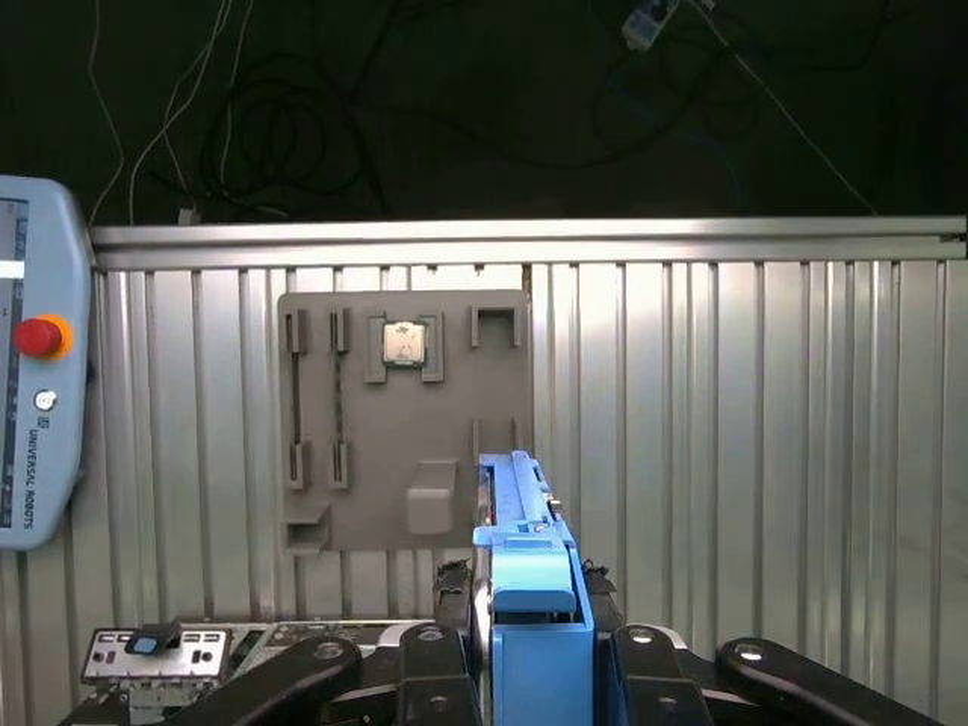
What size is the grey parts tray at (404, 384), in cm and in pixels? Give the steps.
Actual size ≈ 21.3 cm
Edge pixels: (403, 292), (410, 548)
Size in the image = √((410 - 403)² + (548 - 292)²) = 256 px
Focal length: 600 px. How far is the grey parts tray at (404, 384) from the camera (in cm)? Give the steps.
Depth = focal length · actual size / size in the image = 600 · 21.3 / 256 = 49.9 cm
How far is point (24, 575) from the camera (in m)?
0.509
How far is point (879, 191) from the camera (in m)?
1.308
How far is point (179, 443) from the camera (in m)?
0.503
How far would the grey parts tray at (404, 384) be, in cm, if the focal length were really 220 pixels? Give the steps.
Depth = focal length · actual size / size in the image = 220 · 21.3 / 256 = 18.3 cm
